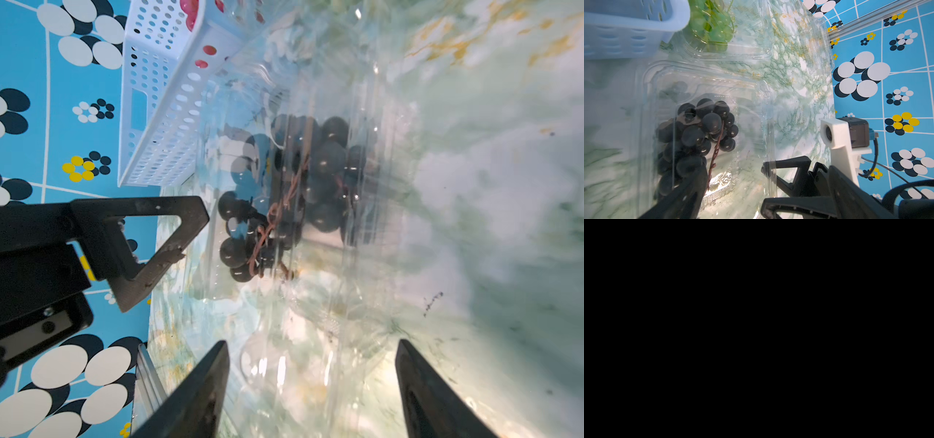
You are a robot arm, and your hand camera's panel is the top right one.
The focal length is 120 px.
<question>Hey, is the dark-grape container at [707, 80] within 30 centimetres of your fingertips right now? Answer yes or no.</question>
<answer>yes</answer>
